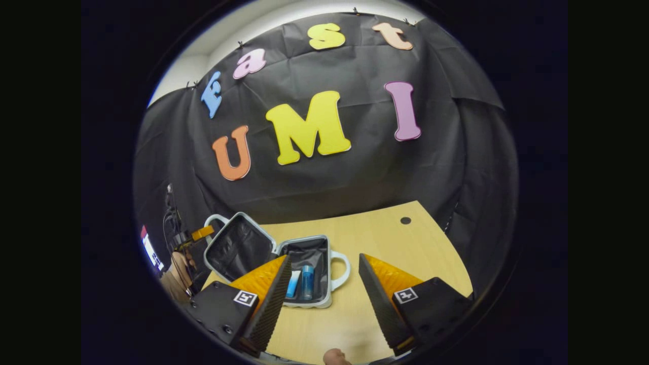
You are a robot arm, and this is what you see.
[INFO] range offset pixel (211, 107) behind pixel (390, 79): 7.5 in
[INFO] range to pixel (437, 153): 26.2 in
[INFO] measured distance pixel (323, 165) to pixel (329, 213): 12.1 in
